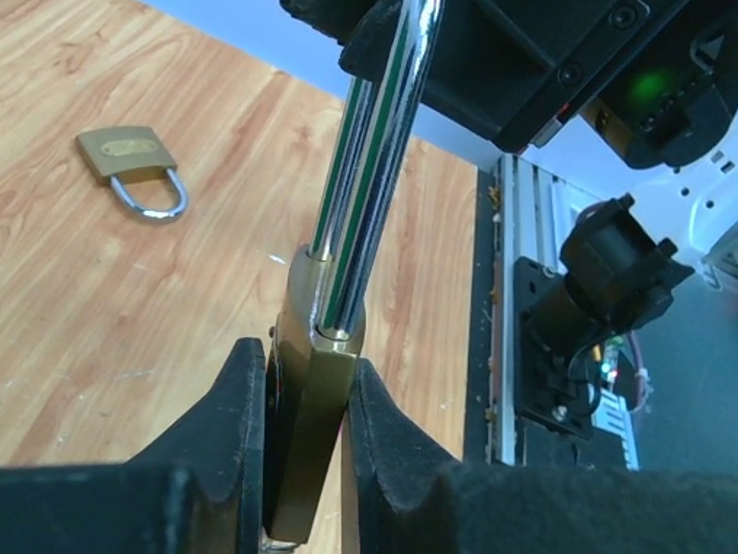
Operator: What's the z-distance of the spot at pixel column 243, row 149 from the camera?
Robot: about 58.6 centimetres
Operator: the depth at the spot at pixel column 356, row 377?
Robot: about 11.7 centimetres
Operator: Where along the depth axis is the spot at pixel column 118, row 111, counting from the camera?
Robot: about 54.3 centimetres
Operator: From where this photo was taken, how far away is the spot at pixel column 3, row 79?
Robot: about 50.6 centimetres
Operator: What's the depth of the spot at pixel column 147, row 311 in this frame?
Robot: about 42.0 centimetres
Operator: Any idea how far the spot at pixel column 3, row 79 is from the spot at pixel column 105, row 391?
Robot: about 31.2 centimetres
Operator: Distance of the spot at pixel column 150, row 320 from camera < 70 centimetres?
Robot: yes
Operator: Depth of the spot at pixel column 105, row 391 from the viewer?
Robot: about 37.0 centimetres
